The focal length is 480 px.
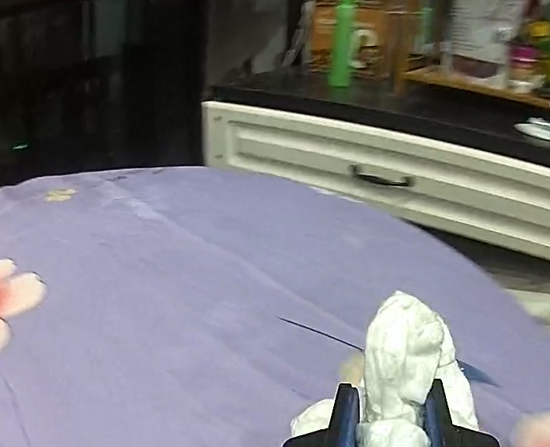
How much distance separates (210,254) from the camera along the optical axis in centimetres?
41.5

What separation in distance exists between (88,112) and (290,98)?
0.986 metres

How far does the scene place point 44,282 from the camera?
382 mm

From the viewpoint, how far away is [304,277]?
381 mm

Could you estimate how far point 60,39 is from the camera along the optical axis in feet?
5.539

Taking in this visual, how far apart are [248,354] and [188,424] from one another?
0.067 meters

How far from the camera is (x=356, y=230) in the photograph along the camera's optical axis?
0.448 m

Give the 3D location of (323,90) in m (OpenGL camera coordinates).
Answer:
(0.085, 0.256, -0.889)

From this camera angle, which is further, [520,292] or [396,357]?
[520,292]

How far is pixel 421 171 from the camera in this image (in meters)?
0.737

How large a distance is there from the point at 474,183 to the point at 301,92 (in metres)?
0.362

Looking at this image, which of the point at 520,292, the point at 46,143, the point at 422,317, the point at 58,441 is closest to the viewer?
the point at 422,317

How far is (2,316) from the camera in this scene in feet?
1.116

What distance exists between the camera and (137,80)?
4.990ft

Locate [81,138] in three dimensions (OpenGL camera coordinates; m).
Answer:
(-0.681, 0.301, -1.550)

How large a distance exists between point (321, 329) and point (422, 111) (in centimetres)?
55.3

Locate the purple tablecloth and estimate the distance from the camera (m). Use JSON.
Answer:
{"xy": [95, 375], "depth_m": 0.285}

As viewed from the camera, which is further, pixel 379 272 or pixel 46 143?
pixel 46 143
